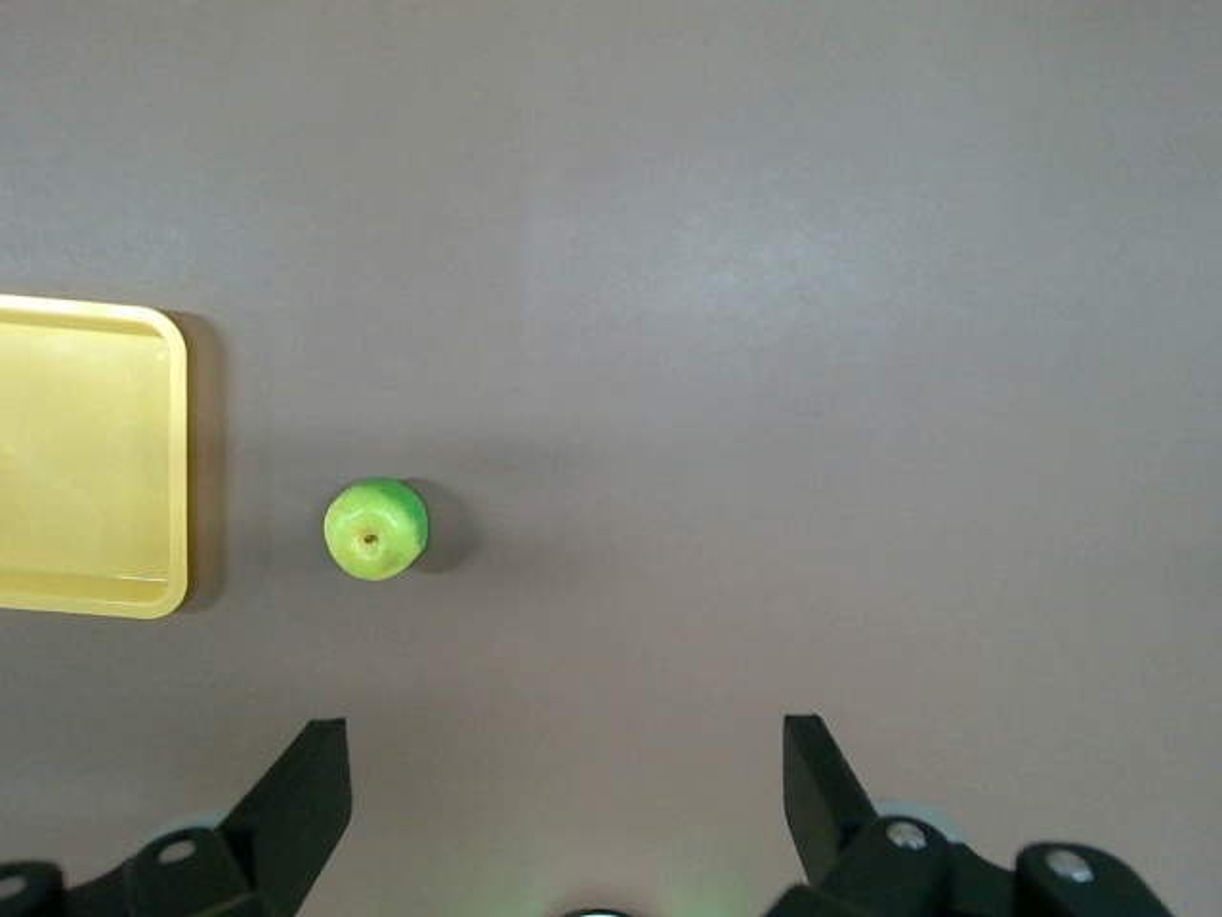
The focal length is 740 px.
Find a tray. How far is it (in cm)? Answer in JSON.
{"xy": [90, 371], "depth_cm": 62.1}
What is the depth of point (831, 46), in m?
0.581
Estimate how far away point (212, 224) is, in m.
0.605
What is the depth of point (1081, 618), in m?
0.655
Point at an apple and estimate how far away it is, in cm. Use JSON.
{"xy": [375, 526], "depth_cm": 57.6}
